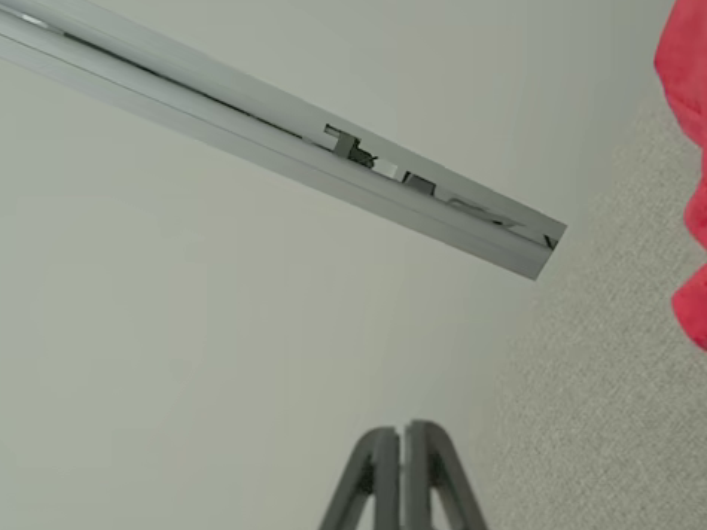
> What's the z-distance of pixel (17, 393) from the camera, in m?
0.821
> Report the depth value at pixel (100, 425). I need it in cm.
83.2
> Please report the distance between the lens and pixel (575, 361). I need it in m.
0.335
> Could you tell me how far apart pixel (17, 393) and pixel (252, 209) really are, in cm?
34.6
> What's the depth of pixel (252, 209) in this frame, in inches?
29.3
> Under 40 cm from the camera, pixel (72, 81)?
No.
